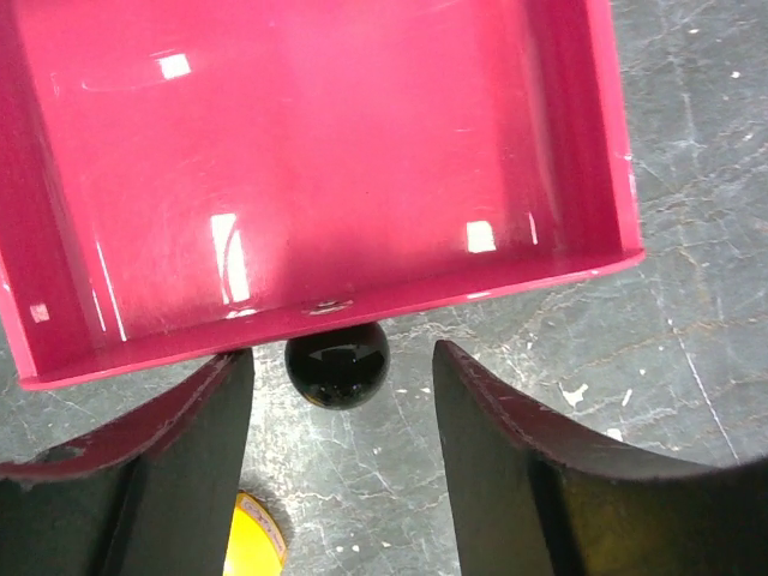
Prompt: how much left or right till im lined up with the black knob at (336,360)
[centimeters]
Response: left 0.2 cm

